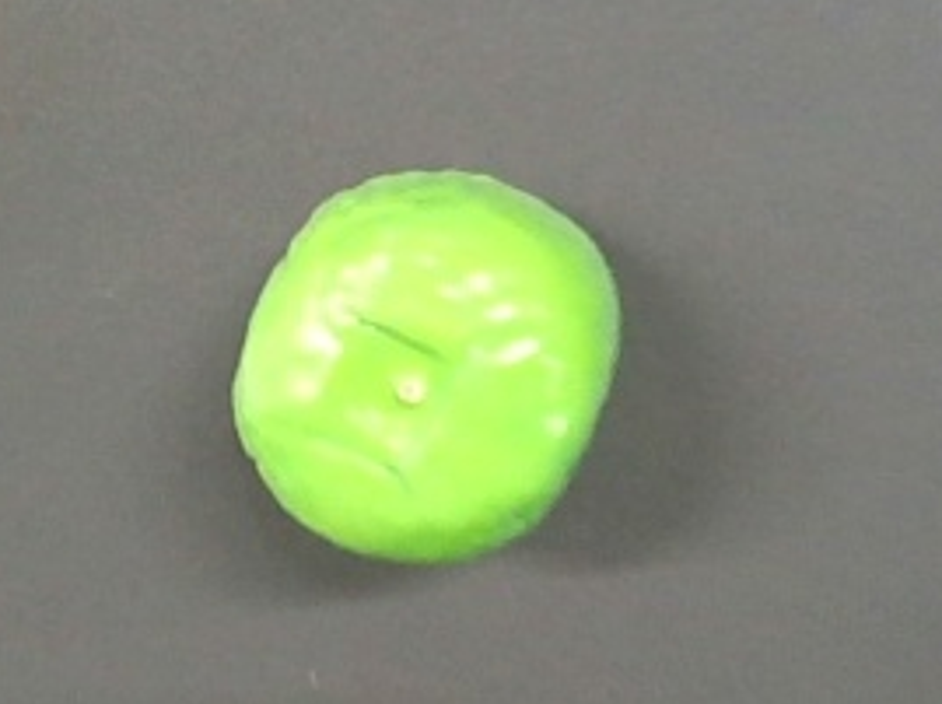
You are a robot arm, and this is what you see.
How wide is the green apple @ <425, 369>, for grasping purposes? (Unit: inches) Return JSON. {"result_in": 2.5}
